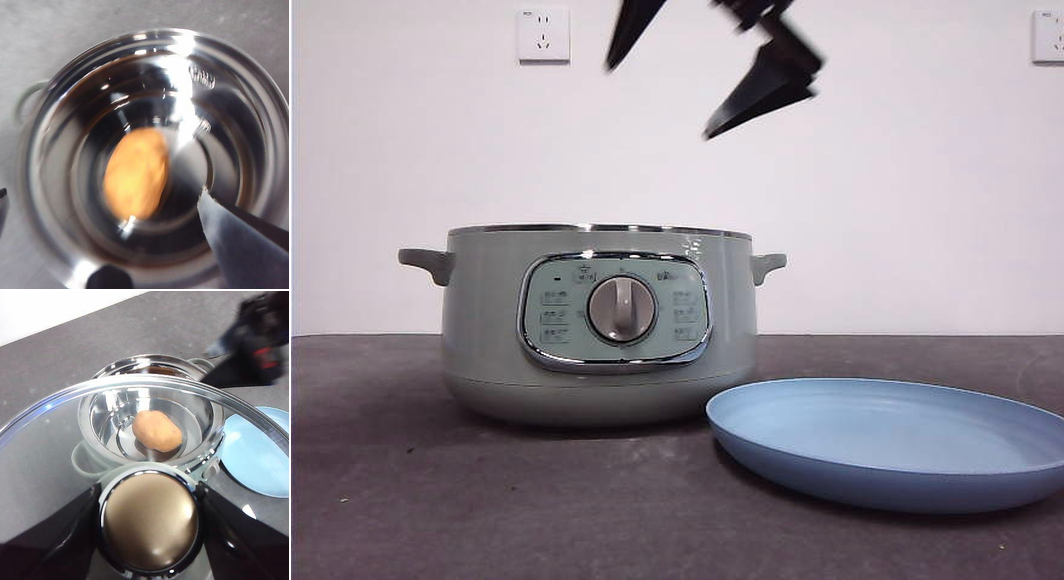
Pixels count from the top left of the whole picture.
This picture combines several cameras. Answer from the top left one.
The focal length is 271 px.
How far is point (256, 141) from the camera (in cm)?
22.7
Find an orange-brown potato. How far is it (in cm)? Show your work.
Position in the image: (136, 174)
Edges: (125, 220), (148, 128)
Size in the image = sqrt((148 - 125)^2 + (220 - 128)^2) = 95 px
Actual size: about 9.4 cm
Depth = focal length * actual size / size in the image = 271 * 9.4 / 95 = 26.8 cm
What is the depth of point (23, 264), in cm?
36.2
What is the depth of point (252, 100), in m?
0.224
